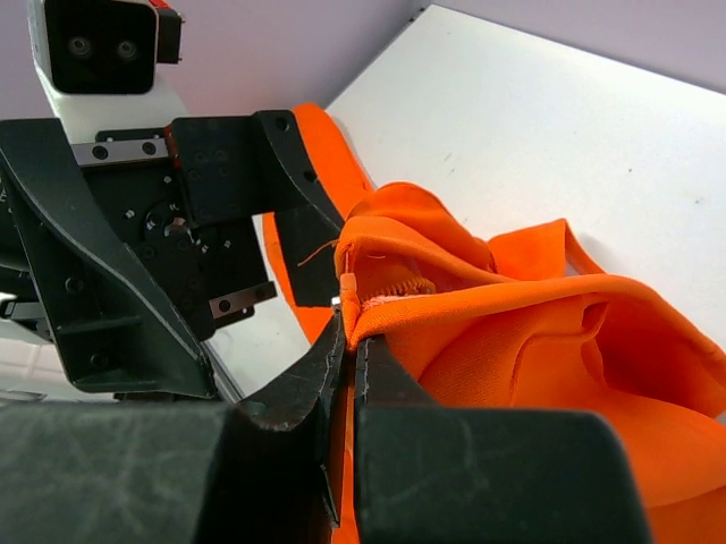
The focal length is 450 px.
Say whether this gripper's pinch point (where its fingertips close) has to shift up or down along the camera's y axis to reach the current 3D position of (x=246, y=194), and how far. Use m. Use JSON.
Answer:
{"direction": "up", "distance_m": 0.056}

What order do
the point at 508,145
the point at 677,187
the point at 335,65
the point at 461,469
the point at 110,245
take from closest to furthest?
the point at 461,469, the point at 110,245, the point at 677,187, the point at 508,145, the point at 335,65

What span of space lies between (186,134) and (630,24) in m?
0.59

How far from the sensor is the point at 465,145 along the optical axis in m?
0.65

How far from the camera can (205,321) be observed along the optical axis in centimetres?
20.1

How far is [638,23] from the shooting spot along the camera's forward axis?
545 mm

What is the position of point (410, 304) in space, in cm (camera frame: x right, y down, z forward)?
(1.1, 1.0, 13.3)

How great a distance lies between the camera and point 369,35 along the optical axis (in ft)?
2.69

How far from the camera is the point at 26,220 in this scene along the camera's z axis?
15.6 centimetres

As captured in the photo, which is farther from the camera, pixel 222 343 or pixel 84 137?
pixel 222 343

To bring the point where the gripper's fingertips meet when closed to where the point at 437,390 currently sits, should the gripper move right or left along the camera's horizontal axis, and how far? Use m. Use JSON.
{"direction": "right", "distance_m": 0.030}

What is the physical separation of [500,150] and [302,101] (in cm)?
38.8

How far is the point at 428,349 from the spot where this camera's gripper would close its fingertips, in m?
0.03

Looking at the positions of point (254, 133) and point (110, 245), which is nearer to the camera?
point (110, 245)

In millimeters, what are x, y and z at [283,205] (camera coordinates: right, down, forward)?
(-43, -31, 215)

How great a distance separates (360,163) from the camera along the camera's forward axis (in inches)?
28.03

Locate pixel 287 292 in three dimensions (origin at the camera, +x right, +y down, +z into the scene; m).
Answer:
(-0.121, 0.033, 0.640)

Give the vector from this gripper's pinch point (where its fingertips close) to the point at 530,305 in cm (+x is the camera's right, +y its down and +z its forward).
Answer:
(6.5, -0.5, 1.9)

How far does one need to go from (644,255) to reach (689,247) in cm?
4.3

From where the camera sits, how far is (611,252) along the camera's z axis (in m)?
0.51

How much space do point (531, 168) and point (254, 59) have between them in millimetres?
466

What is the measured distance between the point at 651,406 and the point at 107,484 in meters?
0.32

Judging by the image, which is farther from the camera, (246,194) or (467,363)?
(246,194)

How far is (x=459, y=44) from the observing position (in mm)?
739

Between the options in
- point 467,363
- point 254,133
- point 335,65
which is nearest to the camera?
point 467,363

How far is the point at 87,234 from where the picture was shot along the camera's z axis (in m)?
0.15

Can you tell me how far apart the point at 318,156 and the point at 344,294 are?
59.0cm
